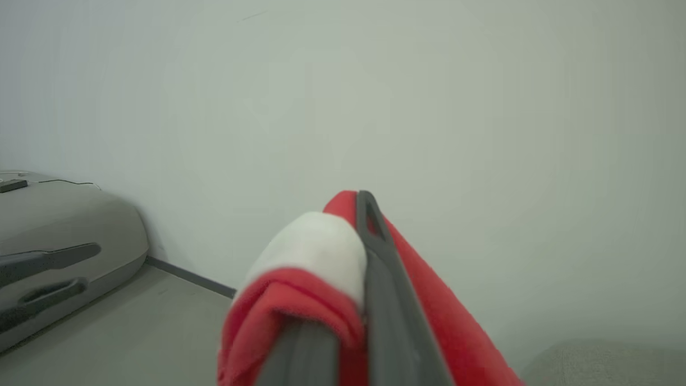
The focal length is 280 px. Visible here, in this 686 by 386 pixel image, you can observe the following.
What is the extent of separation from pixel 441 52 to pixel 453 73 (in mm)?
38

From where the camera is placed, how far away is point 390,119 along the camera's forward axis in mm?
510

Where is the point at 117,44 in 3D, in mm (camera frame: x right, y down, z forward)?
(-653, -431, 769)

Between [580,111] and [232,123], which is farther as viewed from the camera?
[232,123]

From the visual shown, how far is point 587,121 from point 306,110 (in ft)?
1.563

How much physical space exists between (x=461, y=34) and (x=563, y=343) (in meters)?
0.541

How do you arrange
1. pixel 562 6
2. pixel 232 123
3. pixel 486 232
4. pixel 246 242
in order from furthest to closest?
pixel 246 242
pixel 232 123
pixel 486 232
pixel 562 6

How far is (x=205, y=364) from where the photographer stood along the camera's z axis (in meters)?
0.725

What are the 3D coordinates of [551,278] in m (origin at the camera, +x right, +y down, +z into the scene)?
(0.345, 0.142, 0.454)

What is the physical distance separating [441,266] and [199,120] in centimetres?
67.6

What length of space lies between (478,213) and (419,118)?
0.194 metres

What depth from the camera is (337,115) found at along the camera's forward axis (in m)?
0.564

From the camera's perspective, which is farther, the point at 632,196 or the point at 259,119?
the point at 259,119

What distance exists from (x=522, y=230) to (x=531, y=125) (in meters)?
0.169

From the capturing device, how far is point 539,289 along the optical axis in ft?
1.540

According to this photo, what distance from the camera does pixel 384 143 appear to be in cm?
53.1

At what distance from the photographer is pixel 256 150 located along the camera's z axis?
672mm

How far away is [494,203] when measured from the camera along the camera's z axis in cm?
46.5

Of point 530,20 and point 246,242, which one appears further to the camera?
point 246,242

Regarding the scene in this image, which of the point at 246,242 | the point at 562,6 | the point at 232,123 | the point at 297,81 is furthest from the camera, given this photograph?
the point at 246,242

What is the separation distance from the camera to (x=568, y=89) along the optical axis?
1.211 ft

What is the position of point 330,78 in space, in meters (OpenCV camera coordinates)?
(-0.024, -0.226, 0.546)

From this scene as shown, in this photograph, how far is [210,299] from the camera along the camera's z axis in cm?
94.2
